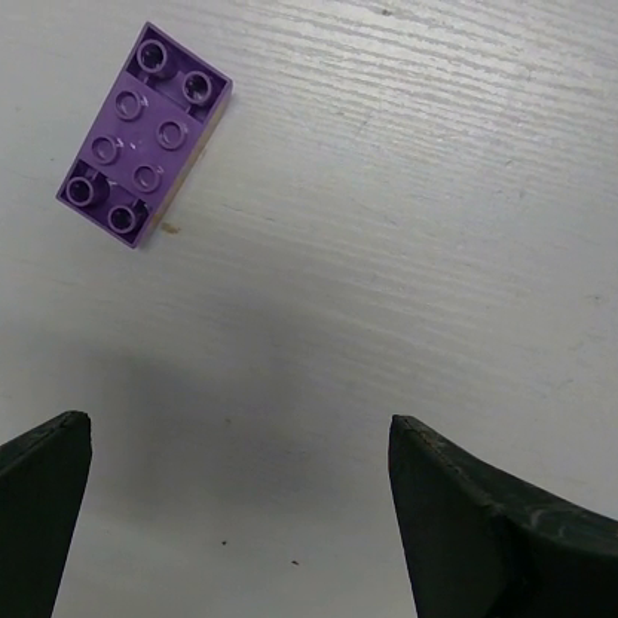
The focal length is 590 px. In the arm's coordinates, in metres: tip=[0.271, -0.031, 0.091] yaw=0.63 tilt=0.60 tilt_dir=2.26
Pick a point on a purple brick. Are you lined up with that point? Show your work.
Purple brick: pixel (168, 100)
Where the gripper would land if it went straight down: (254, 347)
Offset right in the picture ≈ -0.026 m
Offset up in the picture ≈ 0.085 m
Picture right, in the arm's axes = (cos(yaw), sin(yaw)) = (cos(0.63), sin(0.63)) = (0.808, 0.589)
Picture up, in the arm's axes = (-sin(yaw), cos(yaw)) = (-0.589, 0.808)
Move = offset right × picture right + offset up × picture up = -0.026 × (0.808, 0.589) + 0.085 × (-0.589, 0.808) = (-0.071, 0.053) m
Goal = tip + move = (0.271, -0.031) + (-0.071, 0.053) = (0.200, 0.022) m
Length of the move = √((-0.071)² + 0.053²) = 0.089 m
Lined up (within 0.02 m)? 0.089 ≥ 0.02, so no
